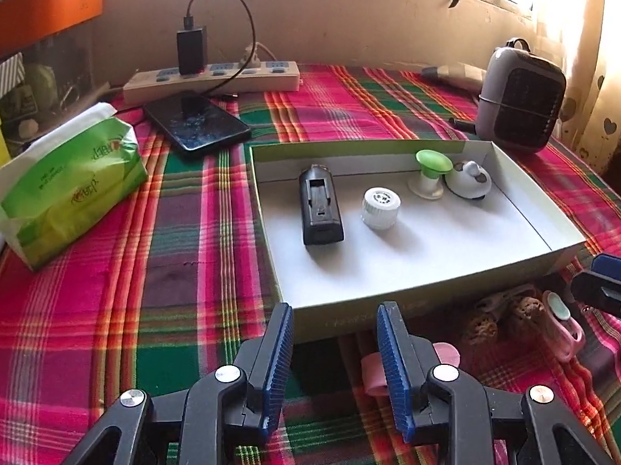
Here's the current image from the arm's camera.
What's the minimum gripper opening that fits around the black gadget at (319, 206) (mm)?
25 millimeters

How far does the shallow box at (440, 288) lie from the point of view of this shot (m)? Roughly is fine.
0.16 meters

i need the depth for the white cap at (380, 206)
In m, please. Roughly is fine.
0.22 meters

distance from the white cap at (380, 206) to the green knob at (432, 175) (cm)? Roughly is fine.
7 centimeters

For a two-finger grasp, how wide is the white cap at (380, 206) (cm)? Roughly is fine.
3 centimeters

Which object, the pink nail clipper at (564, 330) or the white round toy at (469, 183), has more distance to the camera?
The white round toy

